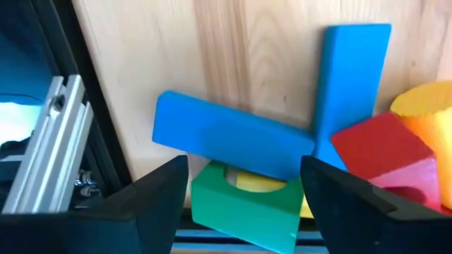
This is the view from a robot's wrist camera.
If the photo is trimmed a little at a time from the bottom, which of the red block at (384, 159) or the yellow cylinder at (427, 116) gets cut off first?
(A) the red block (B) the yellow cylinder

A

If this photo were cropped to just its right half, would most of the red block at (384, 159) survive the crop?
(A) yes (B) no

A

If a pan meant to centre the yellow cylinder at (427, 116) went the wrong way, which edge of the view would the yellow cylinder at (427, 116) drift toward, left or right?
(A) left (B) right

B

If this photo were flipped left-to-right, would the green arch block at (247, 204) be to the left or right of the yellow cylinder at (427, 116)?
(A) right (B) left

A

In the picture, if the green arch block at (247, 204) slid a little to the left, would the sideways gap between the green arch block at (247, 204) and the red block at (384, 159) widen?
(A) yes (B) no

A

